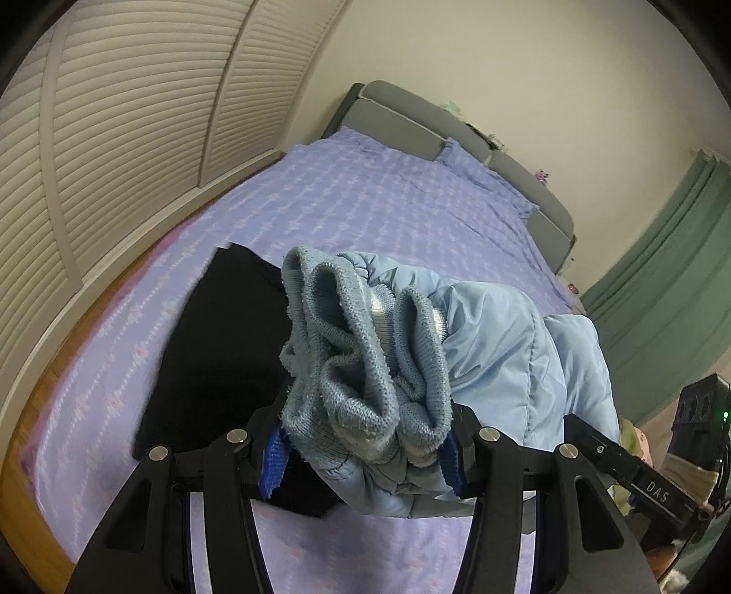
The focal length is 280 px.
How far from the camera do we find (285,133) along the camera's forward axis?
5.987ft

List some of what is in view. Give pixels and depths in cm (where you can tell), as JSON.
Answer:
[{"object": "black folded garment", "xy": [229, 347], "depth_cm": 28.6}, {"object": "purple patterned cover", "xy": [366, 201], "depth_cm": 87.3}, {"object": "grey headboard", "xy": [411, 119], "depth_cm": 139.8}, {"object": "green curtain", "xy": [672, 283]}]

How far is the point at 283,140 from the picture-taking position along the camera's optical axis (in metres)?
1.864

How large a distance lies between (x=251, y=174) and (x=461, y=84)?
5.222 feet

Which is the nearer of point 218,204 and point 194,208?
point 218,204

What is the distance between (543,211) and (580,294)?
1.159 meters

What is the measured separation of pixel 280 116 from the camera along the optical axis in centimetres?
160.7

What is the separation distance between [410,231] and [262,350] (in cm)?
69.6

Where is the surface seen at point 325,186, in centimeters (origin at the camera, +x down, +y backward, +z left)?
(-39.4, -83.0, 11.5)

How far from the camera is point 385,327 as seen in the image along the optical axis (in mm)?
93

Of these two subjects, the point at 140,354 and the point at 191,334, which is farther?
the point at 140,354

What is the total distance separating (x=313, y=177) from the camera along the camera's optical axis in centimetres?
83.9

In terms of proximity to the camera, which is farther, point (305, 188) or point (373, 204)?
point (373, 204)

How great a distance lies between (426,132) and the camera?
1.411m

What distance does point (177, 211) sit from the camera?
110.0 cm

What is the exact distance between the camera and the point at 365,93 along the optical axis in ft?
4.466

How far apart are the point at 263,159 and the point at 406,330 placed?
2.129 metres

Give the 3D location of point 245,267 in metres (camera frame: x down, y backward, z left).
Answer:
(-0.056, -0.337, 0.150)
